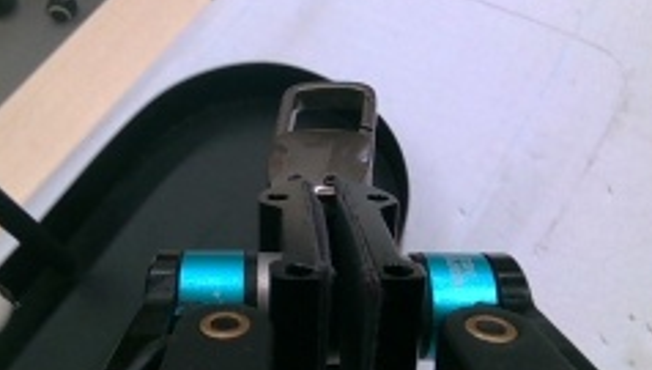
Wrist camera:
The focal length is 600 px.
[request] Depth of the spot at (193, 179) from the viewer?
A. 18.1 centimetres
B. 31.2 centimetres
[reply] B
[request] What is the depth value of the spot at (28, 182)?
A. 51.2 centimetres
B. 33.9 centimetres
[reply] B
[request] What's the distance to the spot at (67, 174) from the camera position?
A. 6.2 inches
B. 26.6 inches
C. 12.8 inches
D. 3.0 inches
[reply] C
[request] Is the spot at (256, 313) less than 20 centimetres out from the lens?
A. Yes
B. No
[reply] A
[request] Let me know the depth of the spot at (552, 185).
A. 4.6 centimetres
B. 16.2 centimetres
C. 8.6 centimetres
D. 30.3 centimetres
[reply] D
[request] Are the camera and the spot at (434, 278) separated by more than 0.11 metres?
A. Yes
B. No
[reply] B
